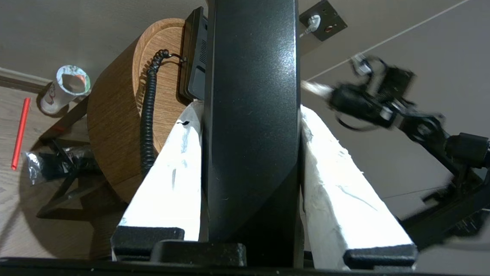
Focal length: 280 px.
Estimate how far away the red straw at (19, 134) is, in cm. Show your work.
Physical size ≈ 23.3 cm
Edge pixels: (13, 170), (27, 97)
Size in the image = √((27 - 13)² + (170 - 97)²) = 74 px
Distance = focal length × physical size / size in the image = 280 × 23.3 / 74 = 88.2 cm
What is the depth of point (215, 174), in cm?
9.0
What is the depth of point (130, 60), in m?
0.442
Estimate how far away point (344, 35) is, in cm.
92.1
